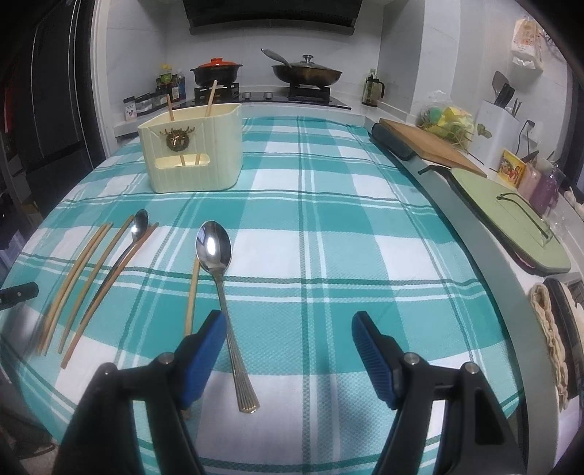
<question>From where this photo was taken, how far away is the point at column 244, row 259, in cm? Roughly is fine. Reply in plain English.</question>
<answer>Estimated at 24 centimeters.</answer>
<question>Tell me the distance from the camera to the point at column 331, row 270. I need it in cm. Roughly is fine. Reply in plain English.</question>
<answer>The point at column 331, row 270 sits about 24 centimeters away.</answer>
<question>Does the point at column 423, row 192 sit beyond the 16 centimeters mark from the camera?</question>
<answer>Yes</answer>
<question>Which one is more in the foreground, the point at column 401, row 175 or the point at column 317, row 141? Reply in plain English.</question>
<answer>Looks like the point at column 401, row 175.</answer>
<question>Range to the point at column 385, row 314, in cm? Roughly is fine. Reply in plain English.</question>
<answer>It's 20 centimeters away.</answer>
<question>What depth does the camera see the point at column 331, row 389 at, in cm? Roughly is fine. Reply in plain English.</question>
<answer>Maybe 15 centimeters.</answer>
